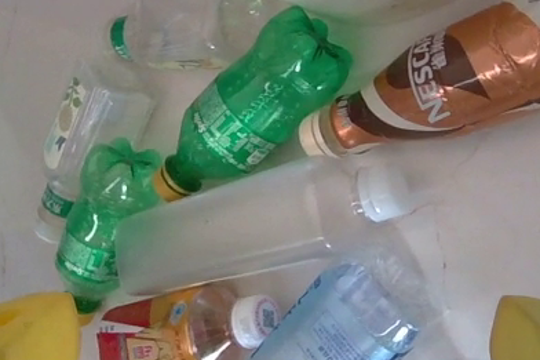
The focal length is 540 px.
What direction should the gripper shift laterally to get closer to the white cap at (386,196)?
Right.
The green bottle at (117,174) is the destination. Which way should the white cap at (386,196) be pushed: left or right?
Left.
